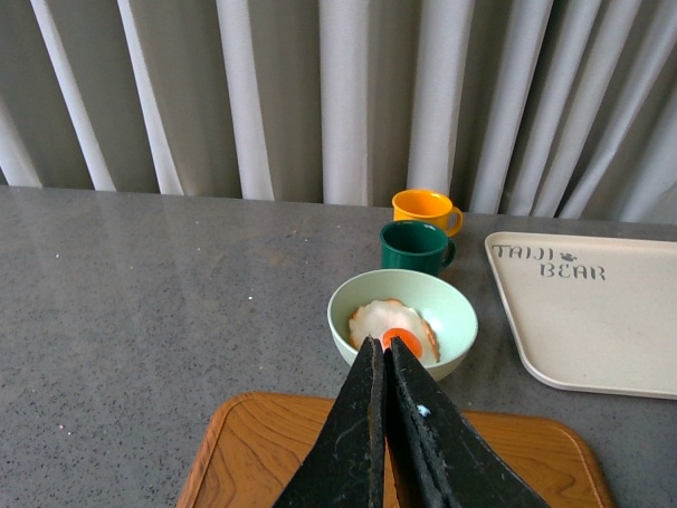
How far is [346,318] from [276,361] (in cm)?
7.7

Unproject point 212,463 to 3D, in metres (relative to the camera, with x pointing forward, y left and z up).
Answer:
(0.315, 0.089, -0.150)

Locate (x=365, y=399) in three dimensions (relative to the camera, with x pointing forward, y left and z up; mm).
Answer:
(76, -5, -25)

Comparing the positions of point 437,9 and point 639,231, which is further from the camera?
point 639,231

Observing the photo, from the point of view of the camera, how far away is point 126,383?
1.281 feet

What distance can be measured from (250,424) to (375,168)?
1.426 ft

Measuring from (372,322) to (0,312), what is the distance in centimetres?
39.9

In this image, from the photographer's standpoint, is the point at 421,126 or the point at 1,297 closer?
the point at 1,297

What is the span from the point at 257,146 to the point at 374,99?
181 mm

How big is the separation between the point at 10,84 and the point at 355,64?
1.665ft

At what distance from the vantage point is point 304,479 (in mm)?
60

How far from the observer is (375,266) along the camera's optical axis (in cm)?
55.4

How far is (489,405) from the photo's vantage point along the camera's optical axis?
0.376 meters

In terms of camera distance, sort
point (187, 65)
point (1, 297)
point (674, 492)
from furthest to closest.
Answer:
point (187, 65) → point (1, 297) → point (674, 492)

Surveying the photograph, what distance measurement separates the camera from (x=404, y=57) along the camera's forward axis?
1.928 ft

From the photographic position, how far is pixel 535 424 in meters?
0.345

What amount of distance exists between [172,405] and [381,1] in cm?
49.8

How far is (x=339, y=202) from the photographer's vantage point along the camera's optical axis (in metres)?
0.704

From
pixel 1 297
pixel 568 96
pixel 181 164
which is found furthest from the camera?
pixel 181 164

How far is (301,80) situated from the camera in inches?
24.59

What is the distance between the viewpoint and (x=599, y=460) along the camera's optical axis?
13.18 inches

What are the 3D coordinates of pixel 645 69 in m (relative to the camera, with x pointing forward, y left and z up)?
(0.547, -0.379, 0.228)

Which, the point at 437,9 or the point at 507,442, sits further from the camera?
the point at 437,9
